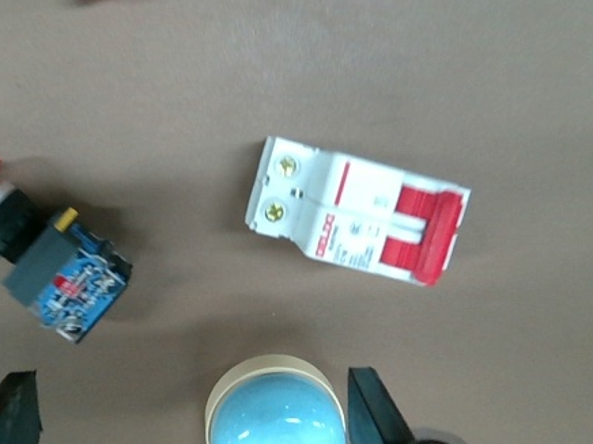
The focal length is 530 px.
**How far should you strafe to line up with the red pushbutton at <29, 254>? In millimeters, please.**
left: 65mm

